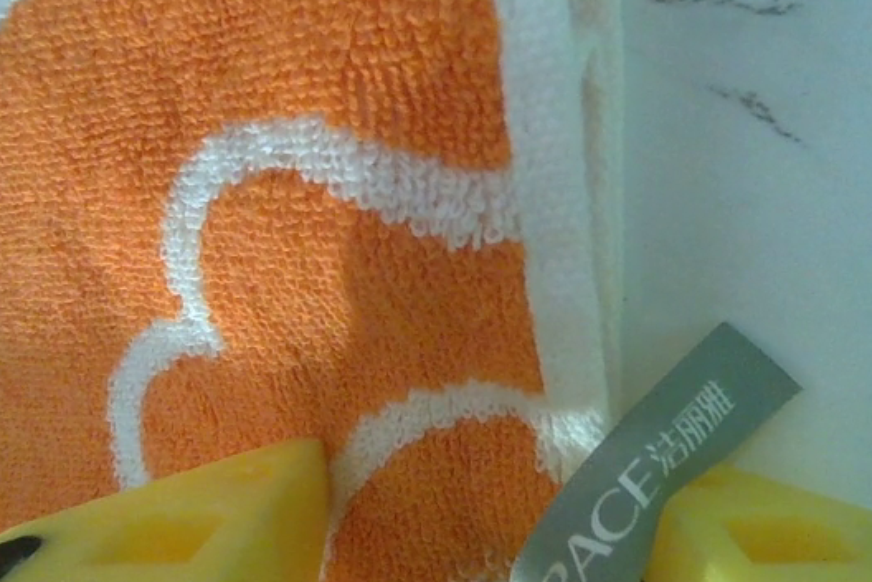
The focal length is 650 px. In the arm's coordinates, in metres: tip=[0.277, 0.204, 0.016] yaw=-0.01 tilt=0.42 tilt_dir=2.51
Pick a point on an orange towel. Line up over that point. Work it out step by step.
Orange towel: at (274, 37)
Going straight down, the gripper lands at: (474, 473)
Error right in the picture ≈ -0.026 m
Error up in the picture ≈ 0.060 m
Picture right, in the arm's axes = (cos(yaw), sin(yaw)) = (cos(-0.01), sin(-0.01)) = (1.000, -0.010)
Picture up, in the arm's axes = (-sin(yaw), cos(yaw)) = (0.010, 1.000)
Move = error right × picture right + error up × picture up = -0.026 × (1.000, -0.010) + 0.060 × (0.010, 1.000) = (-0.025, 0.060) m
Target = tip + move = (0.277, 0.204) + (-0.025, 0.060) = (0.252, 0.264) m
Distance to move = √((-0.025)² + 0.060²) = 0.065 m
Lined up already (within 0.02 m)? 0.065 ≥ 0.02, so no
